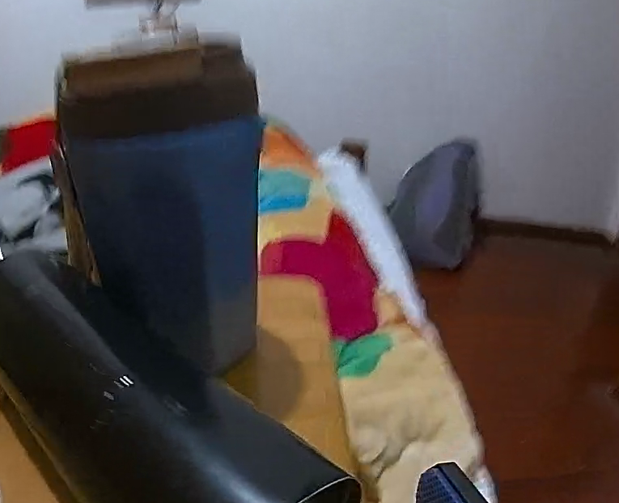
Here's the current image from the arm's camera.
Operator: depth from camera for the spot at pixel (x=404, y=29)
No need to be exact. Reply in plain English.
Robot: Roughly 1.7 meters.
Operator: Distance from camera: which is greater, the spot at pixel (x=549, y=42) or the brown lid at pixel (x=161, y=97)? Reply in plain English.
Robot: The spot at pixel (x=549, y=42) is the more distant one.
Operator: What's the z-distance of the spot at pixel (x=478, y=287) from the camera? No need to be exact. Reply in plain English.
Robot: The camera is 1.7 meters from the spot at pixel (x=478, y=287).
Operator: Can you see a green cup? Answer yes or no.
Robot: no
